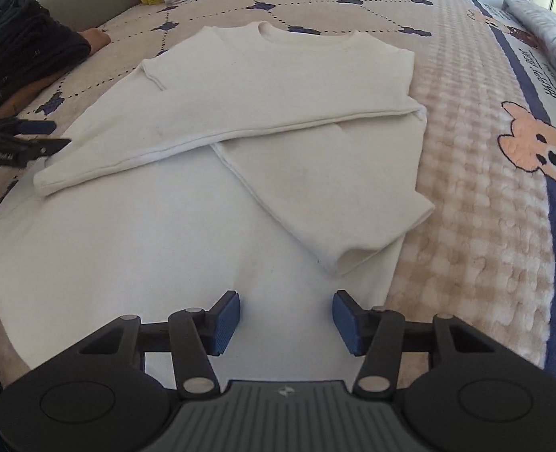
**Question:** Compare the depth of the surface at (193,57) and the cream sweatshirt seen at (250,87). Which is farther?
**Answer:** The surface at (193,57)

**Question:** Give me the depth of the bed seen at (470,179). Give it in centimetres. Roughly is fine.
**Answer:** About 19 cm

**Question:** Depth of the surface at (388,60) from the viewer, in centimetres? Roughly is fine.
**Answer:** About 29 cm

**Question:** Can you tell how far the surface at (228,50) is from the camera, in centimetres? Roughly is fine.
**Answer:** About 32 cm

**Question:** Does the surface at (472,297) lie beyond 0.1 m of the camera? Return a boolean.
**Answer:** True

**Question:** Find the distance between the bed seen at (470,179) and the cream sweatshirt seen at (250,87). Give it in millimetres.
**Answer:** About 212 mm

